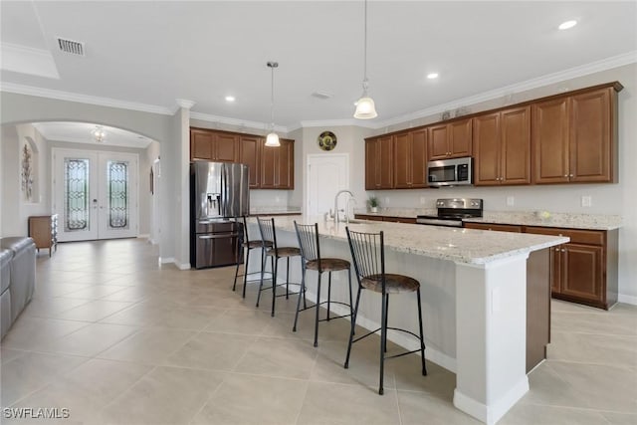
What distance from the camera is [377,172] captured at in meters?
6.01

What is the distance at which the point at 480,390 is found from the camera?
5.41ft

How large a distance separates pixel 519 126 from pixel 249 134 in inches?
174

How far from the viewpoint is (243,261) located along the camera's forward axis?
5.41 m

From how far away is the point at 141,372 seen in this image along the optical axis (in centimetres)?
212

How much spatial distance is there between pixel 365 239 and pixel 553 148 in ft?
10.2

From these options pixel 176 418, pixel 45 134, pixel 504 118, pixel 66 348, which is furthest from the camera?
pixel 45 134

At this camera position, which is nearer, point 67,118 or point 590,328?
point 590,328

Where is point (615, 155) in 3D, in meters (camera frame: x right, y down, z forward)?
(3.22, -0.62, 3.42)

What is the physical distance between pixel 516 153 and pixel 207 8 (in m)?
3.91

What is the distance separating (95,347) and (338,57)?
354cm

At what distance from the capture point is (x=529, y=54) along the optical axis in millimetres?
3402

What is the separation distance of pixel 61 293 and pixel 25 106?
2624 mm

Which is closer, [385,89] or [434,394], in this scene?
[434,394]

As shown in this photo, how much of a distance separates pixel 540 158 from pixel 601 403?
2.94m

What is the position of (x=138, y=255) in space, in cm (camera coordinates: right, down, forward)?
(-365, 87, 641)

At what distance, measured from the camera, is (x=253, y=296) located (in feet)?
12.5

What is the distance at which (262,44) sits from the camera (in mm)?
3174

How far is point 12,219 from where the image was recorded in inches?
220

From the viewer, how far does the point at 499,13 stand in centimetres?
266

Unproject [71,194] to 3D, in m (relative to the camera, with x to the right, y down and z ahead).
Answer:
(-6.52, -0.47, 8.31)

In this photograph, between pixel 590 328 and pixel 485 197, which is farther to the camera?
pixel 485 197

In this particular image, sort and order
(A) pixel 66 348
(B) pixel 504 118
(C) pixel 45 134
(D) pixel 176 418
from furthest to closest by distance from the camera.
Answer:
(C) pixel 45 134
(B) pixel 504 118
(A) pixel 66 348
(D) pixel 176 418
